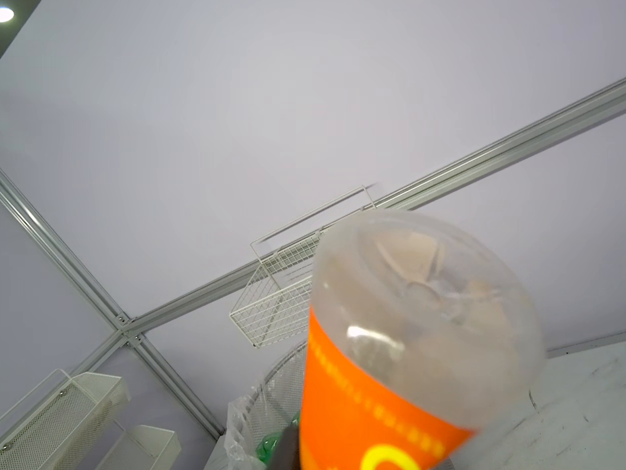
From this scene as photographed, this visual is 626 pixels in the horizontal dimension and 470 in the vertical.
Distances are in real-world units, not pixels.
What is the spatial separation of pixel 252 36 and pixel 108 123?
33.4cm

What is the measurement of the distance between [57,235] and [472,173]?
92.4 centimetres

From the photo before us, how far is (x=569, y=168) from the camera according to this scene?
0.488m

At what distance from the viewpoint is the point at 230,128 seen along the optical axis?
60.5 centimetres

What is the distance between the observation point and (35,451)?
67.9cm

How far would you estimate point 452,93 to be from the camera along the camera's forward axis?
488 mm

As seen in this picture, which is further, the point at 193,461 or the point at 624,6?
the point at 193,461

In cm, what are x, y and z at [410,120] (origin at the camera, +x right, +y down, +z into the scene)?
(15.4, -16.6, 52.0)

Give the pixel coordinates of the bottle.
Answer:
(383, 399)

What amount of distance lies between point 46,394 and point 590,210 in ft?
3.577

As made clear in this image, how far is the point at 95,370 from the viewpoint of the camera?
836 mm

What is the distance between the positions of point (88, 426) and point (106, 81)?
59.5 cm

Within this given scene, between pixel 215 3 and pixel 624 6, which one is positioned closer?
pixel 624 6

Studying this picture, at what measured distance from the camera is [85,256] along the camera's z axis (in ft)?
2.804

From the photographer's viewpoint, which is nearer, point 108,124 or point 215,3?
point 215,3

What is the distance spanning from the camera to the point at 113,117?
2.179 ft

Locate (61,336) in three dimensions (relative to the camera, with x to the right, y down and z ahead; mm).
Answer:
(-575, 221, 814)

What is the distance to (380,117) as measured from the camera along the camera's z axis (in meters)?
0.530
